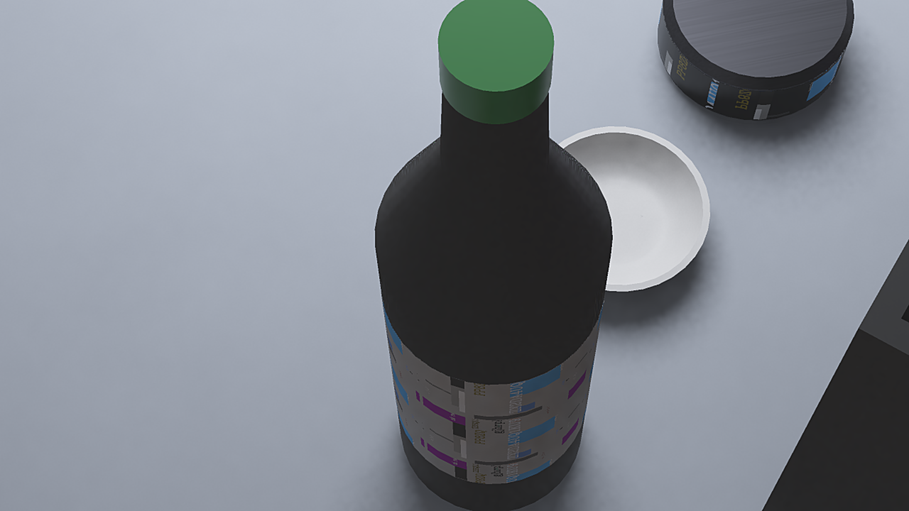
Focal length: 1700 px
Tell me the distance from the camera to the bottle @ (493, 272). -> 0.505 m
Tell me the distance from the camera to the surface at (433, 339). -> 0.536 m
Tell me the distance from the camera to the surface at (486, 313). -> 0.517 m
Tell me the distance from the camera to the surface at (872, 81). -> 0.777 m
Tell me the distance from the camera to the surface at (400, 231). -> 0.522 m
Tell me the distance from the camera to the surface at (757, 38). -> 0.746 m
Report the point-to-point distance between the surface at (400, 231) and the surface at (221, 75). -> 0.287 m
